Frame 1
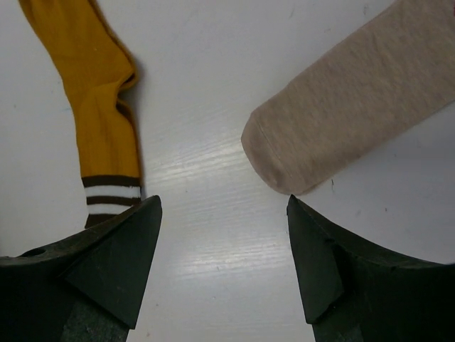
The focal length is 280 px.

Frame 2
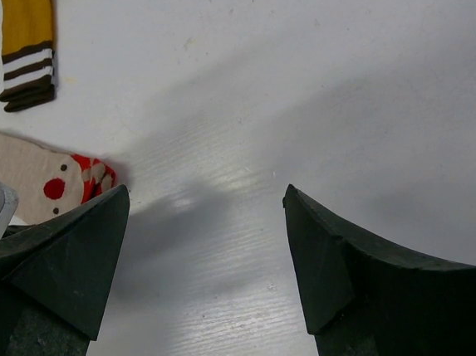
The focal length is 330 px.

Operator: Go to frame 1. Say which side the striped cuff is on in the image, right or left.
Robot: Left
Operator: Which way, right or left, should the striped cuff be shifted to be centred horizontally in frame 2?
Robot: Right
